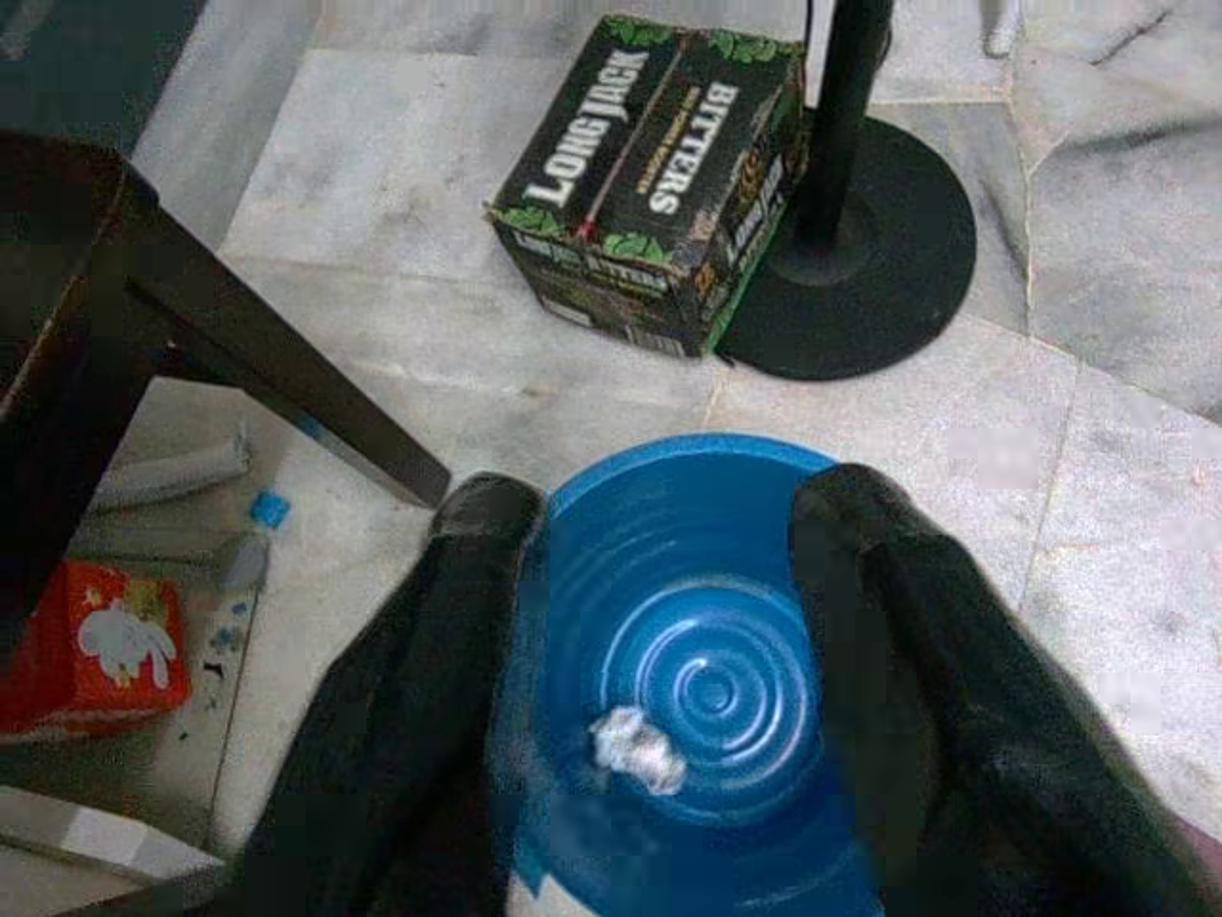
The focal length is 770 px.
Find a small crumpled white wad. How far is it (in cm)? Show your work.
Pixel: (636, 749)
Edge pixels: (599, 718), (675, 793)
Apparent size = √((675 − 599)² + (793 − 718)²) = 107 px
Actual size ≈ 7.9 cm
Distance from the camera = focal length × actual size / apparent size = 770 × 7.9 / 107 = 56.9 cm
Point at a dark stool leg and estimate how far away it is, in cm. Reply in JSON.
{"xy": [247, 363], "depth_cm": 41.4}
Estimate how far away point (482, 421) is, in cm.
71.5
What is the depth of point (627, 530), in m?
0.51
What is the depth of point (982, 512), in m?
0.63
